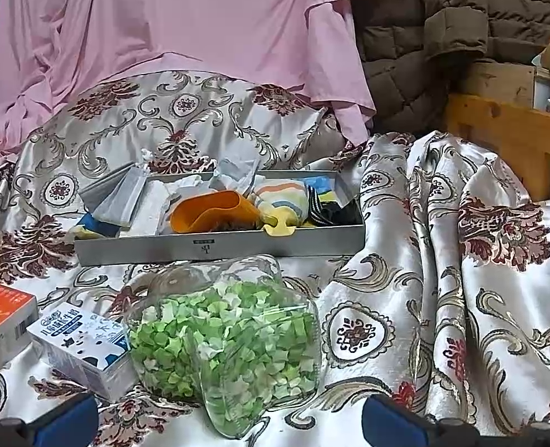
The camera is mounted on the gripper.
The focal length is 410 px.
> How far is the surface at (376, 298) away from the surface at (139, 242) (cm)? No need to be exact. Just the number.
27
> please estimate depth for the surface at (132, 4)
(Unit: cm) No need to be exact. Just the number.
101
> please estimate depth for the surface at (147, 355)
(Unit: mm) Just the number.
267
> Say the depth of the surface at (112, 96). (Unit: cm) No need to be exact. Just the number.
78
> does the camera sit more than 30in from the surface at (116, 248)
No
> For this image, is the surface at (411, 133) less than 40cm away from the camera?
No
